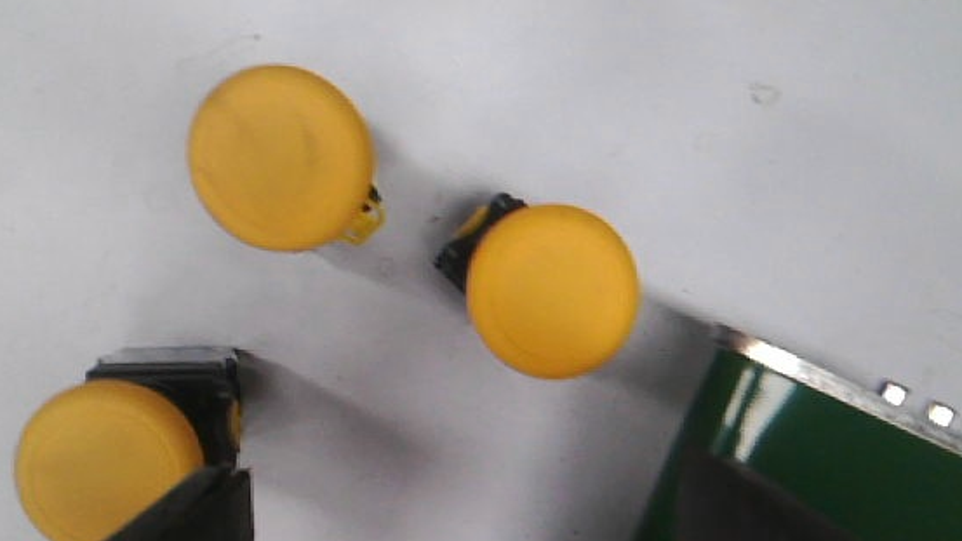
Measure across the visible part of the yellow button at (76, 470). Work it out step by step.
Actual size ~ 3.6 cm
Endpoints: (27, 509), (168, 400)
Apparent size = sqrt((168 - 27)**2 + (509 - 400)**2) = 178 px
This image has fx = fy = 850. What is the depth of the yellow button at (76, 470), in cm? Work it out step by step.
Depth = focal length * actual size / apparent size = 850 * 3.6 / 178 = 17.2 cm
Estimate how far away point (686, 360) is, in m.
0.270
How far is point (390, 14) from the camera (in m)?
0.249
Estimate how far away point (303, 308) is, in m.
0.256
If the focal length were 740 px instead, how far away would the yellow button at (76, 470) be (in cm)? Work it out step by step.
Depth = focal length * actual size / apparent size = 740 * 3.6 / 178 = 15.0 cm
